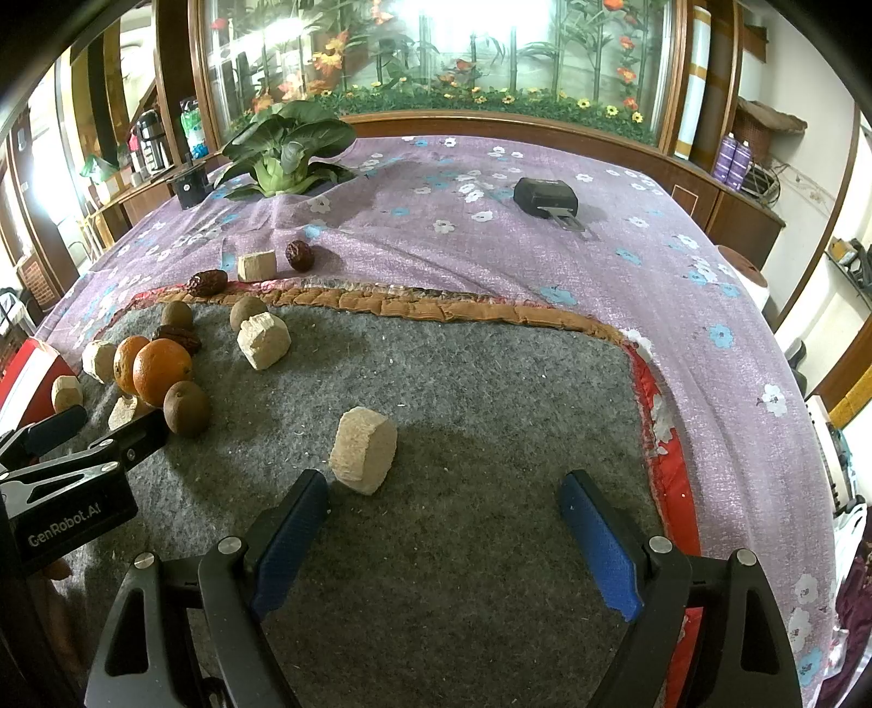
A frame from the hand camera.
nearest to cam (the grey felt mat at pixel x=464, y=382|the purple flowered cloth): The grey felt mat
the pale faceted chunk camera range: 10.5 cm
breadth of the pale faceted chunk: 2.1 cm
